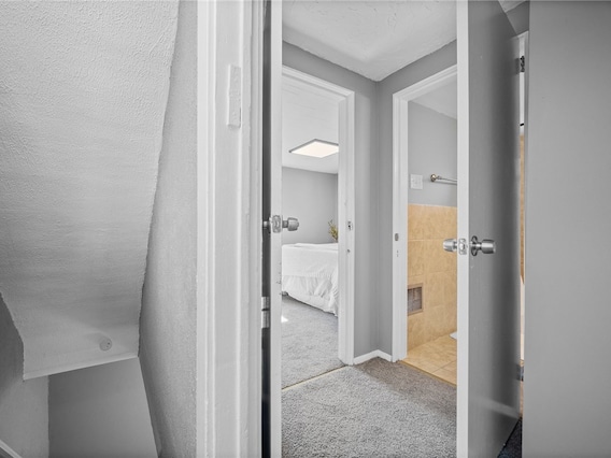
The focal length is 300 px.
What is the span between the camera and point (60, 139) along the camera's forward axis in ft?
2.67

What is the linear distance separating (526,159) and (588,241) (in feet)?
1.13

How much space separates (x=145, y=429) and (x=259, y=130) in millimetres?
1903

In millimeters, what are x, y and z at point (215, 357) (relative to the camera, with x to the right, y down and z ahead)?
(-172, 245, 566)

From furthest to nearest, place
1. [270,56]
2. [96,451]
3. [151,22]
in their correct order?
[96,451] > [270,56] > [151,22]

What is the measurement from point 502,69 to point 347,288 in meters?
1.49

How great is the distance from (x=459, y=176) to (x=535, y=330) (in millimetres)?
642

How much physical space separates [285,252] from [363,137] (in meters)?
2.21

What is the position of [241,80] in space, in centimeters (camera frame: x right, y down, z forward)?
(-13, -29, 58)

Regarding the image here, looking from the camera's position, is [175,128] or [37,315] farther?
[37,315]

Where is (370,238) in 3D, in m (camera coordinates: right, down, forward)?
(0.49, 0.07, 2.30)

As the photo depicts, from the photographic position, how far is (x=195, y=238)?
0.62 meters

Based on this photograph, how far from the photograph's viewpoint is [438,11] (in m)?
1.61

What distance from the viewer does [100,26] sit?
0.68 m

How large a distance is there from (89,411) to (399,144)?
8.42 feet

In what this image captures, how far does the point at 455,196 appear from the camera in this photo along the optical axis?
9.26 ft

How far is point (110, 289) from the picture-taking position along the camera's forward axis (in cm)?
131

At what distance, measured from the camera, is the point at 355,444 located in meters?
1.39

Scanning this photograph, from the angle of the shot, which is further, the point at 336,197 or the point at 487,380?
the point at 336,197

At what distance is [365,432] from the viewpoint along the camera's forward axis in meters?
1.47

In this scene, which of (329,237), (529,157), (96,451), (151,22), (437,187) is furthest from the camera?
(329,237)

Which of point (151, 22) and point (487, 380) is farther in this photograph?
point (487, 380)

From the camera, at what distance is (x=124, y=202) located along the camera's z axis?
3.32 feet
